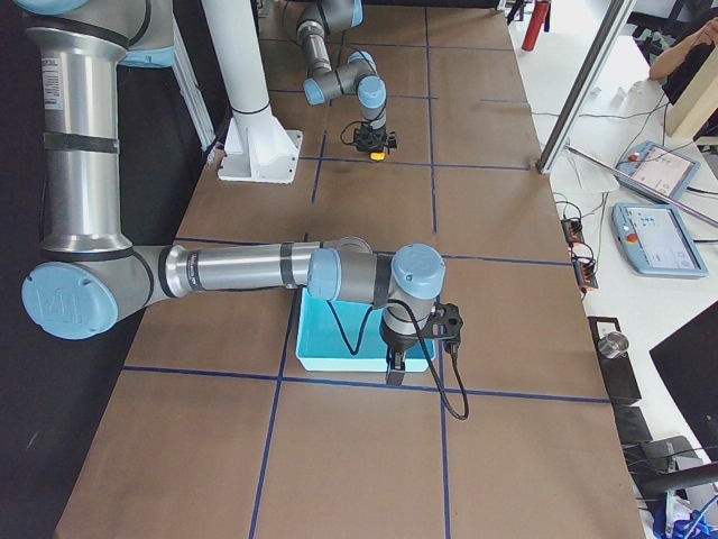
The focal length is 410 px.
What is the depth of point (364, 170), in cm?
145.3
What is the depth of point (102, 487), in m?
0.890
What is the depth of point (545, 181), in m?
1.416
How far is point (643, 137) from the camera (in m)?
1.698
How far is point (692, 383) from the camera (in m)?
0.897
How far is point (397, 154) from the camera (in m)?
1.493
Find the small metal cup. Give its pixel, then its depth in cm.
(613, 344), 108.6 cm
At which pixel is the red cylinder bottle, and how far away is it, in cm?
(534, 27), 202.6 cm
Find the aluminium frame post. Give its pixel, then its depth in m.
(616, 17), 1.018 m
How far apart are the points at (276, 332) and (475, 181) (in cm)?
83.7
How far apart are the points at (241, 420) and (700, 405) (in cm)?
100.7
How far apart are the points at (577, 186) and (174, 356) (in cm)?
147.9
